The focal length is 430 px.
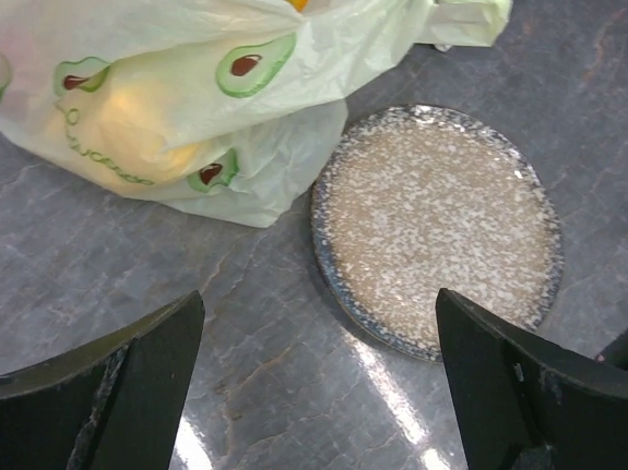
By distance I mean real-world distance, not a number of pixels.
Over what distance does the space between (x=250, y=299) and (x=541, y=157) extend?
380 mm

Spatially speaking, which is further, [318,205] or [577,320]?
[577,320]

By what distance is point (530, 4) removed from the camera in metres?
0.577

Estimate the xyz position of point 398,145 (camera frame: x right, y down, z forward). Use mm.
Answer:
(90, -96, 459)

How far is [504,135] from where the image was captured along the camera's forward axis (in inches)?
19.82

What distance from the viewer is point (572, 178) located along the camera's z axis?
0.507m

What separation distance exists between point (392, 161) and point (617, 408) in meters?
0.410

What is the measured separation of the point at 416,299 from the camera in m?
0.413

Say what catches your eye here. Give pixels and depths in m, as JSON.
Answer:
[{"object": "round speckled dish", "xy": [328, 276], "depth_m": 0.391}, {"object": "bag", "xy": [187, 48], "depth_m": 0.277}, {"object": "yellow fruit", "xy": [142, 119], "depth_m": 0.289}]

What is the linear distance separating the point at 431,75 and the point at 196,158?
0.328 m

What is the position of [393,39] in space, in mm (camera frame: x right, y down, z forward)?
(54, -131, 289)

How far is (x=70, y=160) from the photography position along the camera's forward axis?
33.1 cm

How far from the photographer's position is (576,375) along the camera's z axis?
0.256 feet

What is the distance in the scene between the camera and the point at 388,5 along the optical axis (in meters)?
0.273

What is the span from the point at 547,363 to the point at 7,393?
9.5cm

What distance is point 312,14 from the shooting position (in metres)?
0.270

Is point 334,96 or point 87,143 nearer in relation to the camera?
point 334,96

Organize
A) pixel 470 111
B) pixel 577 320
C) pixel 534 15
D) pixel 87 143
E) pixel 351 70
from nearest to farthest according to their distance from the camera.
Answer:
pixel 351 70 < pixel 87 143 < pixel 577 320 < pixel 470 111 < pixel 534 15
